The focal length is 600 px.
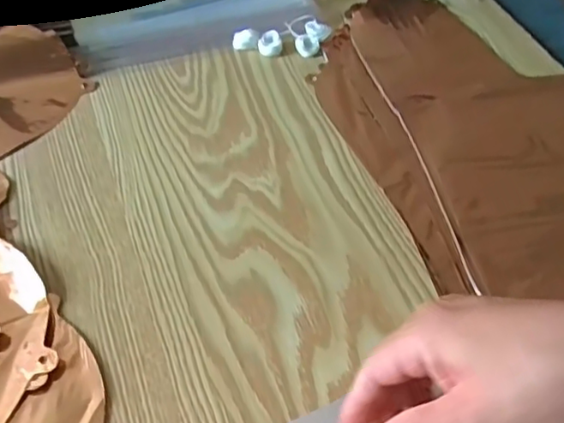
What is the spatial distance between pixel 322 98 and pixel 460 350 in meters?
0.298

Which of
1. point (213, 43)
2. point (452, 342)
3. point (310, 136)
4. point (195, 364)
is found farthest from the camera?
point (213, 43)

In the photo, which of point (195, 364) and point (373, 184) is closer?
point (195, 364)

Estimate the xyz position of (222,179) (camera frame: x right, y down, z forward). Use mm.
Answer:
(-44, -24, 439)

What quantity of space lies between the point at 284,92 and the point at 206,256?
6.99 inches

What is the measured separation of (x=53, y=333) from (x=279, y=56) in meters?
0.307

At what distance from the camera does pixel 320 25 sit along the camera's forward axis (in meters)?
0.550

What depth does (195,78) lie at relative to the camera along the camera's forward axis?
51.0 centimetres

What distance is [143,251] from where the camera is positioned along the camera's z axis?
0.396m

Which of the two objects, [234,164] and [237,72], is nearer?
[234,164]

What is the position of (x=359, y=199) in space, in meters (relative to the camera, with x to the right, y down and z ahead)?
(0.056, -0.008, 0.431)

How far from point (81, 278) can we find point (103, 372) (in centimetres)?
6.7

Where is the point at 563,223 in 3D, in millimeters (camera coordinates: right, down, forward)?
(198, 8, 421)

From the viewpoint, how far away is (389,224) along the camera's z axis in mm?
419

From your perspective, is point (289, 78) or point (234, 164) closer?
point (234, 164)

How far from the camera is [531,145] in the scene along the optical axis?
0.471 m

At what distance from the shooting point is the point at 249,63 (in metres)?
0.525

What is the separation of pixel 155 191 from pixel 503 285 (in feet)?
0.805

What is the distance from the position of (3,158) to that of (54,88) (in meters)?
0.079

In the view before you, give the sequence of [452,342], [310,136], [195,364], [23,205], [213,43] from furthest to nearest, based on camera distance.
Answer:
[213,43] → [310,136] → [23,205] → [195,364] → [452,342]

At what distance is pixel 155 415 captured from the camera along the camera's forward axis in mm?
327

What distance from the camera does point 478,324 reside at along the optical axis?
247 millimetres

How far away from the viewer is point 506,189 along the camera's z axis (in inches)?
17.21
